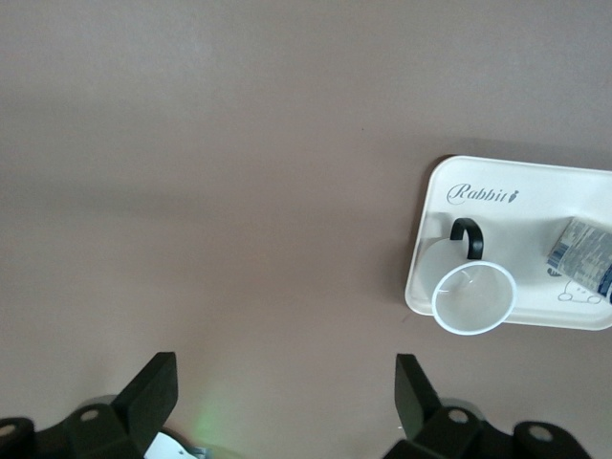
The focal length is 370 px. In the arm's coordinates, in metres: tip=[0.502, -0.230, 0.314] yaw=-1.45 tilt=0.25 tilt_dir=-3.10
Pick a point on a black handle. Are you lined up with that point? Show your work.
Black handle: at (464, 225)
Spot straight below the gripper: (305, 197)
Error right in the picture ≈ 0.183 m
Error up in the picture ≈ -0.022 m
Picture right, in the arm's axes = (cos(yaw), sin(yaw)) = (cos(-1.45), sin(-1.45)) = (0.121, -0.993)
Picture up, in the arm's axes = (-sin(yaw), cos(yaw)) = (0.993, 0.121)
Move = error right × picture right + error up × picture up = 0.183 × (0.121, -0.993) + (-0.022) × (0.993, 0.121) = (0.000, -0.184) m
Target = tip + move = (0.502, -0.230) + (0.000, -0.184) = (0.502, -0.414) m
Distance to move = √(0.000² + (-0.184)²) = 0.184 m
Lined up (within 0.02 m)? 0.184 ≥ 0.02, so no
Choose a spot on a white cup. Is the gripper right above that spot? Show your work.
White cup: at (470, 291)
Spot straight below the gripper: (305, 197)
Error right in the picture ≈ 0.217 m
Error up in the picture ≈ -0.127 m
Picture right, in the arm's axes = (cos(yaw), sin(yaw)) = (cos(-1.45), sin(-1.45)) = (0.121, -0.993)
Picture up, in the arm's axes = (-sin(yaw), cos(yaw)) = (0.993, 0.121)
Move = error right × picture right + error up × picture up = 0.217 × (0.121, -0.993) + (-0.127) × (0.993, 0.121) = (-0.100, -0.231) m
Target = tip + move = (0.502, -0.230) + (-0.100, -0.231) = (0.402, -0.461) m
Distance to move = √((-0.100)² + (-0.231)²) = 0.252 m
Lined up (within 0.02 m)? 0.252 ≥ 0.02, so no
